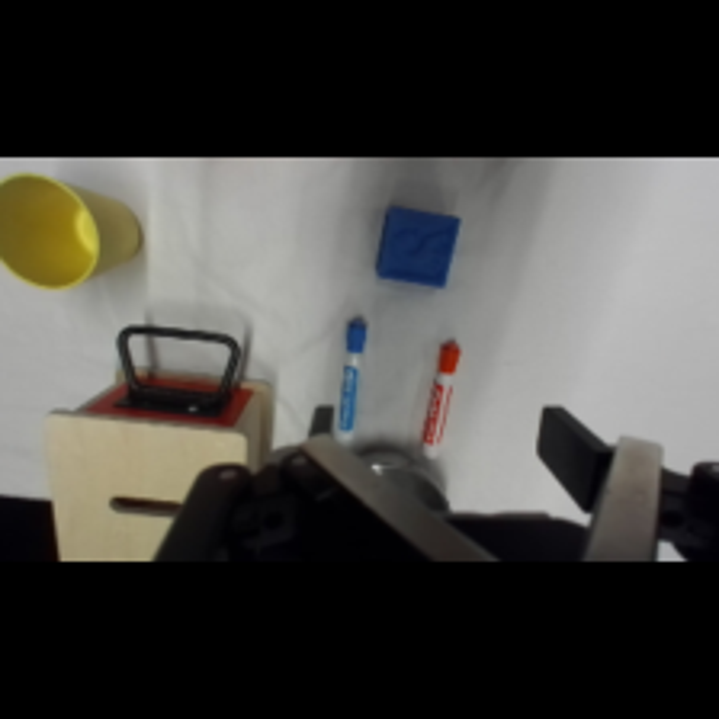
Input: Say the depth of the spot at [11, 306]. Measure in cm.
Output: about 36.0cm
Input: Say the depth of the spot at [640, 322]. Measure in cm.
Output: about 37.1cm
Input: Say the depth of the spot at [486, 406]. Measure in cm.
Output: about 39.6cm
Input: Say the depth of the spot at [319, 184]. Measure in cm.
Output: about 33.2cm
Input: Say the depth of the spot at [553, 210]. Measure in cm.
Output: about 34.0cm
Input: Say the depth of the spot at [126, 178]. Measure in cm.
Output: about 32.8cm
